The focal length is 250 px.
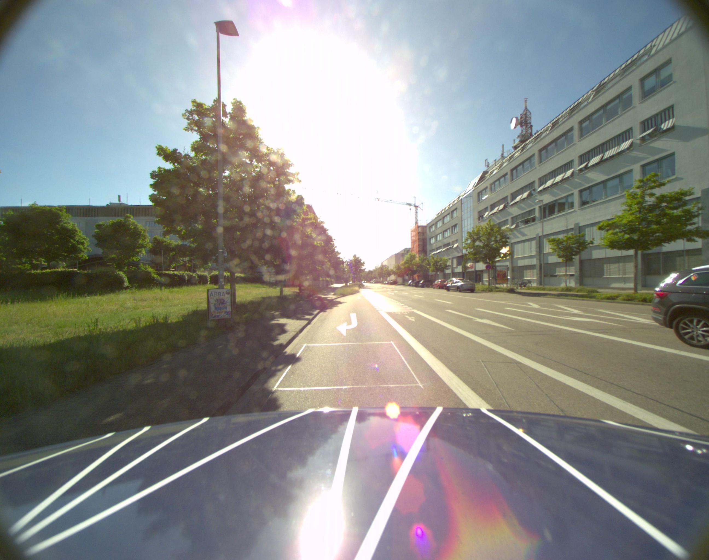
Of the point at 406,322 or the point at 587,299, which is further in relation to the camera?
the point at 587,299

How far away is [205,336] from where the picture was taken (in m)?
6.81

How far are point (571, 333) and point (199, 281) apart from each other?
38.5 metres

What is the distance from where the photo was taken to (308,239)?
797 inches

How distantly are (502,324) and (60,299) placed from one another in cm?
2626

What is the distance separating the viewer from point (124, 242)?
24903 mm

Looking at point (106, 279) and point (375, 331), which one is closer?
point (375, 331)

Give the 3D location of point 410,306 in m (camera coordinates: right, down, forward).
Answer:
(3.42, 1.44, 15.45)

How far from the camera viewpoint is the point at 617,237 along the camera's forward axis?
1538 centimetres

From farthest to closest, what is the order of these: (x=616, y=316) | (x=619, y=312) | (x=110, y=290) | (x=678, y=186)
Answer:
(x=110, y=290), (x=678, y=186), (x=619, y=312), (x=616, y=316)

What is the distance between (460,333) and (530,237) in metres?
33.1

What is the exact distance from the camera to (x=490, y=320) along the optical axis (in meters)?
9.54

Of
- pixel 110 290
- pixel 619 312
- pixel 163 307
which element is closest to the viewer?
pixel 619 312

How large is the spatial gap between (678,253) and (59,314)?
37739mm

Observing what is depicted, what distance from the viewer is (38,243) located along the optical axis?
23953 millimetres

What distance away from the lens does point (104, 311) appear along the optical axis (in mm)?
11939

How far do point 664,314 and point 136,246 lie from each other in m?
37.0

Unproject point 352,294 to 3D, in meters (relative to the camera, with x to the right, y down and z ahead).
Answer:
(-0.43, 1.38, 29.37)

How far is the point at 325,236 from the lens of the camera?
2729cm

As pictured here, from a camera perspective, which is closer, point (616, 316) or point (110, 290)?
point (616, 316)

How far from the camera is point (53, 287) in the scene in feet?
70.7

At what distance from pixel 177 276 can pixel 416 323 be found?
3075 centimetres

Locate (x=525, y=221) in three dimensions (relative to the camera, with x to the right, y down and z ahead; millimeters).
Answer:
(23193, -8409, 34026)
